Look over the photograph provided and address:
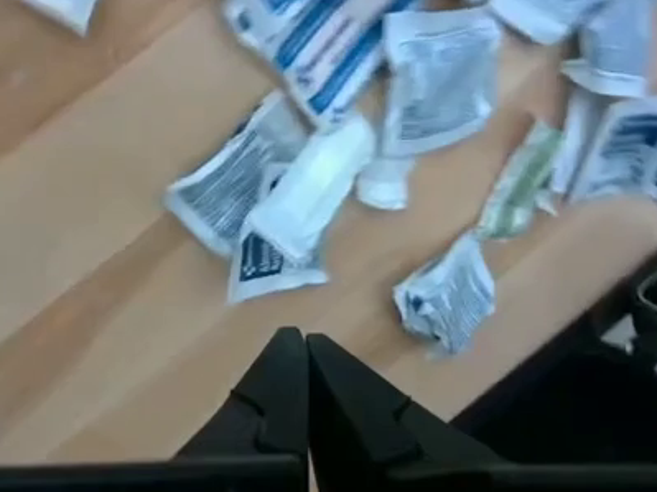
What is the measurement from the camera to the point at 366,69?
17.6 cm

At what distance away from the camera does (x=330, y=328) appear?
8.74 inches

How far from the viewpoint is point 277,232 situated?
0.183 metres

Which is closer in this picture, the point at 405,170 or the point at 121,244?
the point at 121,244

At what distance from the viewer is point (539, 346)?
11.58 inches

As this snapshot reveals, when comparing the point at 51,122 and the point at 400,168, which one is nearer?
the point at 51,122

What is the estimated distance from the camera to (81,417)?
185 mm

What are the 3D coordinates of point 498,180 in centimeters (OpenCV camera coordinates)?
(6.8, -2.7, 22.9)

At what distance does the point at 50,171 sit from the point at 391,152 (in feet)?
0.374

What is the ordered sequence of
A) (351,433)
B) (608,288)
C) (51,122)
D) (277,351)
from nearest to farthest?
(351,433) → (277,351) → (51,122) → (608,288)

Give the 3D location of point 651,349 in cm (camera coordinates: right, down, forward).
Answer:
(15.9, 5.2, 28.3)

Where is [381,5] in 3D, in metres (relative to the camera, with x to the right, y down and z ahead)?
(0.016, -0.074, 0.170)

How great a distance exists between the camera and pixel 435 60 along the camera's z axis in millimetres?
186

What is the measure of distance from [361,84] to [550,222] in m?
0.126

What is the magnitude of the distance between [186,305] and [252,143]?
0.204 ft

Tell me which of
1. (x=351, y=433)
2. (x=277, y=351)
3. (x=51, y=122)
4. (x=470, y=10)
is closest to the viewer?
(x=351, y=433)

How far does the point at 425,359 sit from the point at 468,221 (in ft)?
0.228

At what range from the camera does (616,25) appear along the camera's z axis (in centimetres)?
21.5

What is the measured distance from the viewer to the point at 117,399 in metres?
0.189

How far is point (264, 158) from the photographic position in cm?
17.4

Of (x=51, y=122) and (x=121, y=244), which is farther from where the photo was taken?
(x=121, y=244)

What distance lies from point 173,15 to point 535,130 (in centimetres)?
14.8

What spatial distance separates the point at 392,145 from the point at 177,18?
3.33 inches
